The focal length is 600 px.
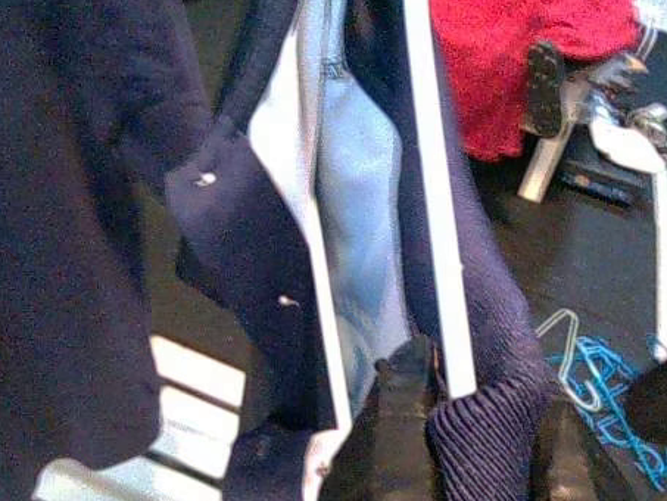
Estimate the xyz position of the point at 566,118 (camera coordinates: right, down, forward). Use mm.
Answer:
(427, -242, 1065)

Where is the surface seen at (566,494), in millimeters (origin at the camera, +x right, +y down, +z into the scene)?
(26, 27, 63)

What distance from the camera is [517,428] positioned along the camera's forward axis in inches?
2.80

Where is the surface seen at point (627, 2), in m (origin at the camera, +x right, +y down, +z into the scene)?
(0.627, -0.529, 1.234)

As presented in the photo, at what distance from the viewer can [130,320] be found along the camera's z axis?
1.685 ft

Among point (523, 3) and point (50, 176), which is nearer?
point (50, 176)

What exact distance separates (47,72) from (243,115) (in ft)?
0.794

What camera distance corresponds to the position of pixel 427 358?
0.272 ft

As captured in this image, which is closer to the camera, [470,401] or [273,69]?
[470,401]

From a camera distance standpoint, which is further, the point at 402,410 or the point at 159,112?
the point at 159,112

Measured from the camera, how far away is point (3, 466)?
51.0cm

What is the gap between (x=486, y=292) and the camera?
0.092 metres

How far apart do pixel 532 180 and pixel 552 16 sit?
0.389 meters

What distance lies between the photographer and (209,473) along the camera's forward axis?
853 mm

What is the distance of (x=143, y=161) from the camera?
0.408m

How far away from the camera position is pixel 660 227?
1.368 meters

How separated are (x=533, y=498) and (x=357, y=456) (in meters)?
0.022

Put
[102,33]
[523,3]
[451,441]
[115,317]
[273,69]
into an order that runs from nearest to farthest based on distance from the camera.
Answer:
[451,441] → [273,69] → [102,33] → [115,317] → [523,3]

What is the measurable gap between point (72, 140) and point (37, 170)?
0.092ft

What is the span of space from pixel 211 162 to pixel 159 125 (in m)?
0.236

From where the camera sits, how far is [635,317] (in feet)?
3.748

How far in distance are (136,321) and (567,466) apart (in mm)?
497

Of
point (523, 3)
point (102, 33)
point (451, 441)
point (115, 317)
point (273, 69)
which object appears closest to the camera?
point (451, 441)
